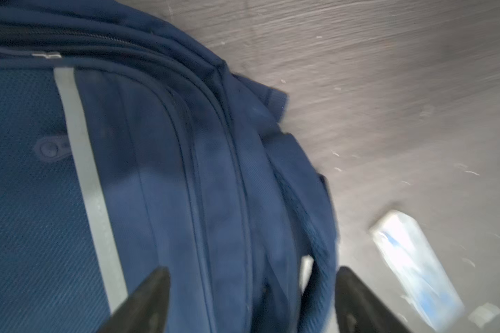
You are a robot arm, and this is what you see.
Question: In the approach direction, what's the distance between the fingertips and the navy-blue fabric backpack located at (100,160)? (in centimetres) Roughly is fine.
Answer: 5 centimetres.

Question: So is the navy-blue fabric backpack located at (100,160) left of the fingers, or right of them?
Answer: left

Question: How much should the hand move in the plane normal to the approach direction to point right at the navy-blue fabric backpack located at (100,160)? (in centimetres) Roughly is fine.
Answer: 8 centimetres to the left and 3 centimetres up.

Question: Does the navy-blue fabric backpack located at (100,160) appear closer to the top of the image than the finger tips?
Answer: Yes.

